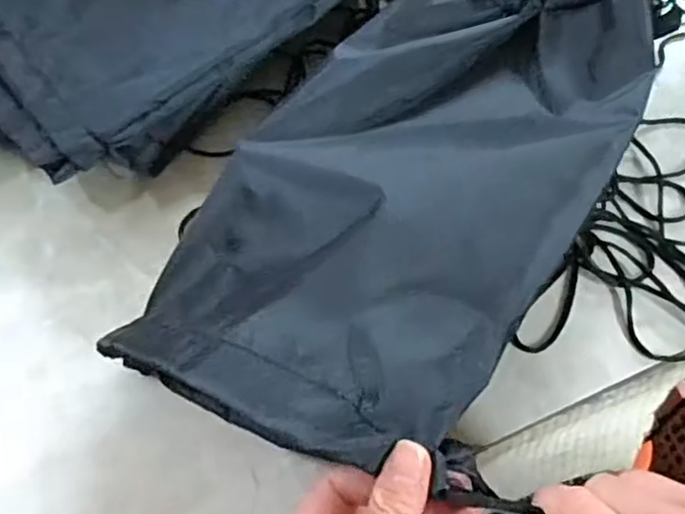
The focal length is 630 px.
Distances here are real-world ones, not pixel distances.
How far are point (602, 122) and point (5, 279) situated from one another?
42.8cm

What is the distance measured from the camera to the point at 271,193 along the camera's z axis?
1.243 feet

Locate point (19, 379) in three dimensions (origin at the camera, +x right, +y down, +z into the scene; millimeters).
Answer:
(-209, 79, 442)

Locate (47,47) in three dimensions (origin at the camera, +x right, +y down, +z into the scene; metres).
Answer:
(-0.230, -0.167, 0.516)

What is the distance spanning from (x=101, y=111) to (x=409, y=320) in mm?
324

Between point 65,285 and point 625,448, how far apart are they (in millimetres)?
425

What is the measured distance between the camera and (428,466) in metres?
0.251

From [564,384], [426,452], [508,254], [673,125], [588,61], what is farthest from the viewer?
[673,125]

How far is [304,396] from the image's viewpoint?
10.75 inches

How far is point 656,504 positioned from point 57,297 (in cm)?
40.3

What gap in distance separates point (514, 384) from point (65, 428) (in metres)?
0.284

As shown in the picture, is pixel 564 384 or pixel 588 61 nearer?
pixel 564 384

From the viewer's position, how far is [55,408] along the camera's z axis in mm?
430

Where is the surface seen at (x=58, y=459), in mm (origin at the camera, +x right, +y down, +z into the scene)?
(-171, 123, 413)

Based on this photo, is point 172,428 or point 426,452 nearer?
point 426,452

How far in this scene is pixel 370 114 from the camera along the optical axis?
0.457 meters

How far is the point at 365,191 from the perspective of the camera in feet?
1.221

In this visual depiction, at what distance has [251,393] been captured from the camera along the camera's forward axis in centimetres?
28.6

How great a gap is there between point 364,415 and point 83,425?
0.771 feet

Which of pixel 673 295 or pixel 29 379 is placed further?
pixel 29 379

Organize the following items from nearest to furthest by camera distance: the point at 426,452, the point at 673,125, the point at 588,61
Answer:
the point at 426,452 < the point at 588,61 < the point at 673,125

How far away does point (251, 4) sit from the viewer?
0.530 meters

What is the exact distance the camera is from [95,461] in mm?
409
